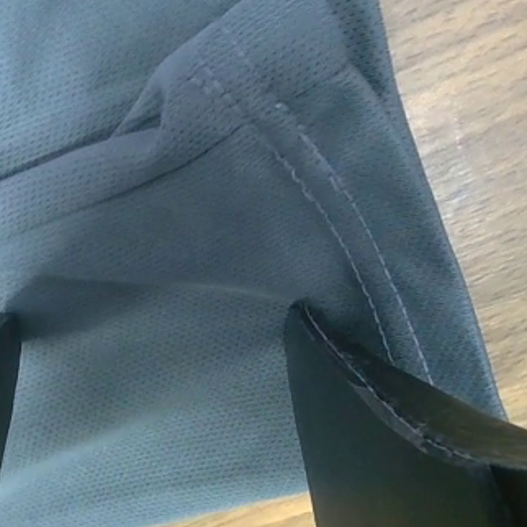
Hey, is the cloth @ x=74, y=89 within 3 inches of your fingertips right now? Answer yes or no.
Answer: Yes.
